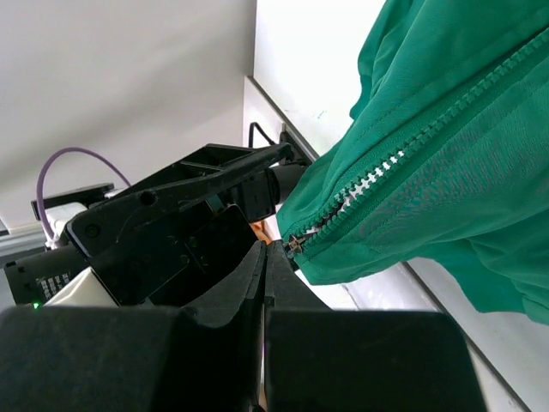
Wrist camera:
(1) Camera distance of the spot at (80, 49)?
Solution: about 22 inches
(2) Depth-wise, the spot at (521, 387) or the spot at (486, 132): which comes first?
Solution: the spot at (486, 132)
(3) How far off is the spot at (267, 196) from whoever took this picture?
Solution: about 20 inches
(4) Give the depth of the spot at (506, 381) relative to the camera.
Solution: about 12 inches
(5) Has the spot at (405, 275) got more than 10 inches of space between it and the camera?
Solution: yep
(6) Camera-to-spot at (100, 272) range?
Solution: about 8 inches
